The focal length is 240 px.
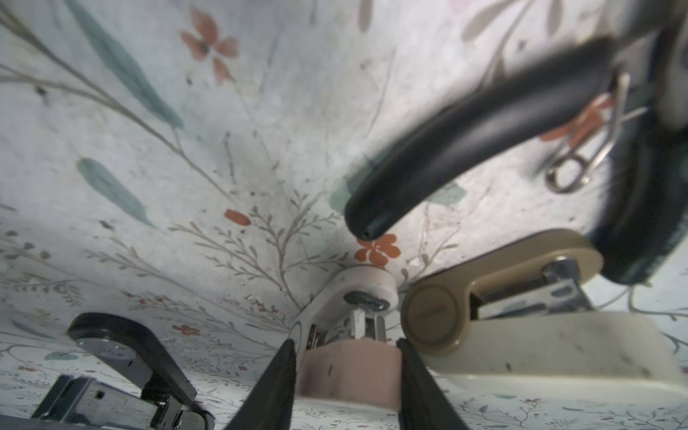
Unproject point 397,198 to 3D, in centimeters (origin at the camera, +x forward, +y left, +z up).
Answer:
(5.7, -1.3, 0.4)

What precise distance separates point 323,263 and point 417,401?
50mm

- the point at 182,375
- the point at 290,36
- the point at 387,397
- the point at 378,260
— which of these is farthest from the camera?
the point at 182,375

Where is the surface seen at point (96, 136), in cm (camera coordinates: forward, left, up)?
(6.1, 6.3, 1.9)

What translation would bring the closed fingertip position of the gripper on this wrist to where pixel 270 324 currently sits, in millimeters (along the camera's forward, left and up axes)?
(35, 39, -4)

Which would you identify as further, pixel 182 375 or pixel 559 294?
pixel 182 375

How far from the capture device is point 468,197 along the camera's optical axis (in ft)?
0.234

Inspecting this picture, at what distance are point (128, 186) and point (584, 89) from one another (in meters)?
0.111

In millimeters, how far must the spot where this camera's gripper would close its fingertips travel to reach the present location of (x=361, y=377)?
26

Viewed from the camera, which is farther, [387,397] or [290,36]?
[387,397]

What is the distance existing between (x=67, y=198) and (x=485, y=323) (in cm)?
13.6

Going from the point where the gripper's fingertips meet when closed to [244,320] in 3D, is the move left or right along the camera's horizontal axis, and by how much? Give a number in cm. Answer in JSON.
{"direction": "left", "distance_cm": 5.2}

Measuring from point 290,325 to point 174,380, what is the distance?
0.126 m

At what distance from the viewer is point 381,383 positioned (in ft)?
0.229

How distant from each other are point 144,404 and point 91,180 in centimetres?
17.4

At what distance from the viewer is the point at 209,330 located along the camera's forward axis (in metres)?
0.137

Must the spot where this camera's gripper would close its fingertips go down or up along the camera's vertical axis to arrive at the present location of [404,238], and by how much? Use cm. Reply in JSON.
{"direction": "up", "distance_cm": 4.3}

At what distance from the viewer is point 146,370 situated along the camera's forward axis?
6.31 inches

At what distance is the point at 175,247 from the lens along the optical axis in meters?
0.089

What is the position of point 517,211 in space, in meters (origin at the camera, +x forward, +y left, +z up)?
(0.075, -0.054, 0.001)

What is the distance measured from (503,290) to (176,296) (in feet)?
0.453

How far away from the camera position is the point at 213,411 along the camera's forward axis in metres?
0.283

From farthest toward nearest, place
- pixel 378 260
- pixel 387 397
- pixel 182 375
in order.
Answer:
pixel 182 375 → pixel 378 260 → pixel 387 397

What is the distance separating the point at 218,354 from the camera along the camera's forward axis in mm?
162

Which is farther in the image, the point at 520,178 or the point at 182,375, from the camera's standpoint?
the point at 182,375

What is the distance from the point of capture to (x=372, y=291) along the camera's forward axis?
0.294 feet

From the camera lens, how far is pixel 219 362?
0.563 ft
